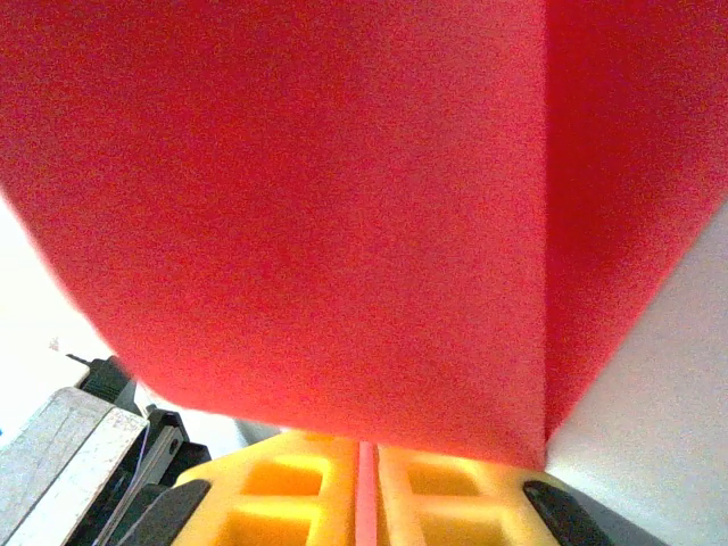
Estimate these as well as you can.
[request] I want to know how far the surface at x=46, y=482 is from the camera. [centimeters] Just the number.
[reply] 10
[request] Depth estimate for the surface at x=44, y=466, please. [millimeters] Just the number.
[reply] 97
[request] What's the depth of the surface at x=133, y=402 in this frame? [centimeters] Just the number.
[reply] 13
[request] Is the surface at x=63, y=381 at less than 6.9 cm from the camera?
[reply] no
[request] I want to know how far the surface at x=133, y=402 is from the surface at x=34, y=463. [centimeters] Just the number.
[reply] 3
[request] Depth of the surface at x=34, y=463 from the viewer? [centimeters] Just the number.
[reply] 10
